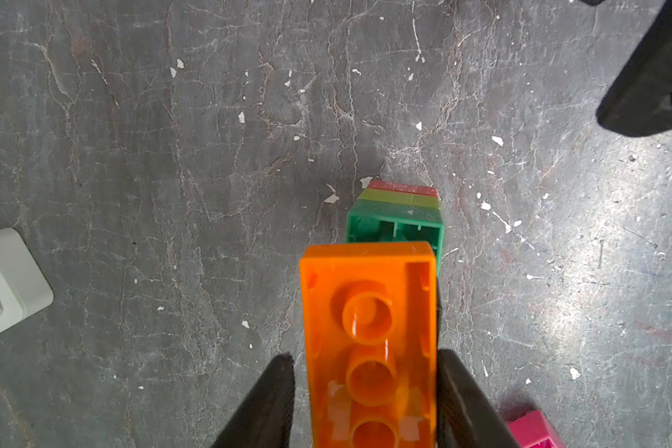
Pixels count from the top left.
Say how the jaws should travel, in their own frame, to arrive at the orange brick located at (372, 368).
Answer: right by 0.2 cm / up by 0.9 cm / back by 0.5 cm
